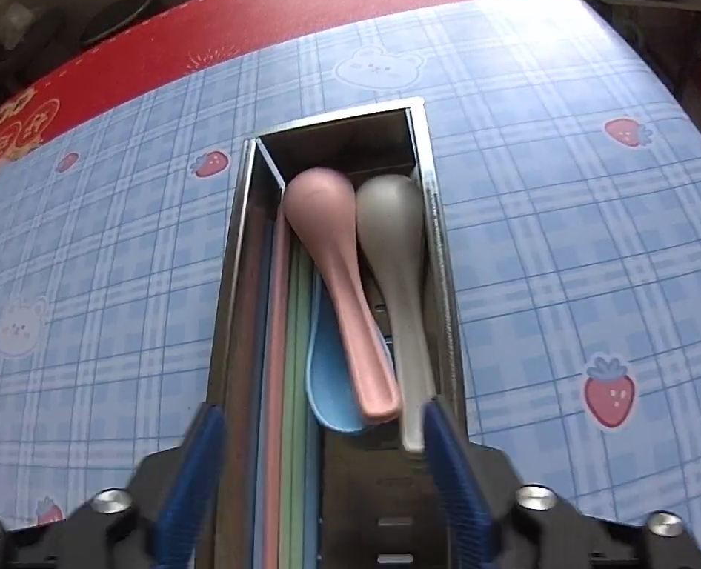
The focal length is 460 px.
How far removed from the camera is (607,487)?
151 millimetres

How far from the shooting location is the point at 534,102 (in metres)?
0.26

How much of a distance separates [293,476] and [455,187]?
0.540 ft

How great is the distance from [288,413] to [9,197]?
39.5 centimetres

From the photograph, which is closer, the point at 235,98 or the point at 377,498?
the point at 377,498

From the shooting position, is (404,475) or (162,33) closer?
(404,475)

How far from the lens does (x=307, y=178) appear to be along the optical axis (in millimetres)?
223

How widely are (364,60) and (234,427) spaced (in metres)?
0.27

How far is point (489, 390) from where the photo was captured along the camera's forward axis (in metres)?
0.18

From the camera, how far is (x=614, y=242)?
0.20m

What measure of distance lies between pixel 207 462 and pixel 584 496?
145 mm

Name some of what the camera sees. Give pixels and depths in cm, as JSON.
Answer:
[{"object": "grey spoon", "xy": [398, 286], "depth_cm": 19.8}, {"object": "blue spoon", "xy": [331, 382], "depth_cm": 18.4}, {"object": "pink spoon", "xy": [339, 286], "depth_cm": 19.9}]

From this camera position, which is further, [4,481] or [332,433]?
[4,481]

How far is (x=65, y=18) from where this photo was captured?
3.032 feet

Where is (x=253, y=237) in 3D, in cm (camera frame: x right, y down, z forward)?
(-4.6, -2.3, 21.4)

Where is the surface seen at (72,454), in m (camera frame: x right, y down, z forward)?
(-0.157, 0.096, 0.213)

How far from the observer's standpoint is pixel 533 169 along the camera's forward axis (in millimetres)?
232

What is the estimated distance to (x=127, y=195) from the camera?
304mm
